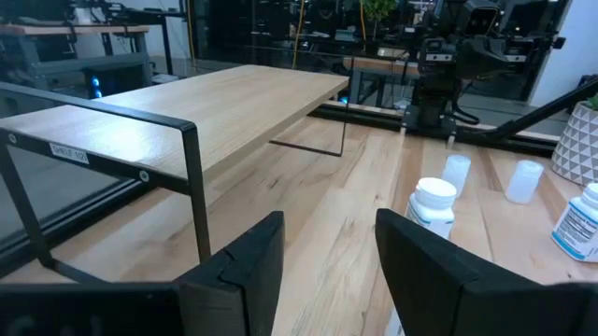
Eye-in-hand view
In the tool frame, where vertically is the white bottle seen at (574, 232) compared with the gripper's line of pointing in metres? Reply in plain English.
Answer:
In the end effector frame, the vertical misalignment between the approach axis and the white bottle seen at (574, 232) is 0.134 meters down.
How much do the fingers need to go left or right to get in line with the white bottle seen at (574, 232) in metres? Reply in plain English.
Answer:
The left/right gap between the gripper fingers and the white bottle seen at (574, 232) measures 0.312 meters right.
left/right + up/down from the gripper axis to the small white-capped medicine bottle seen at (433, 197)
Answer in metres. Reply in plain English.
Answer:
In gripper coordinates, pointing the fingers straight at the small white-capped medicine bottle seen at (433, 197) calls for a shift of 0.124 meters right and 0.076 meters down.
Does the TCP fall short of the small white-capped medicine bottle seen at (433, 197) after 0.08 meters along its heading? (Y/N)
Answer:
Y.
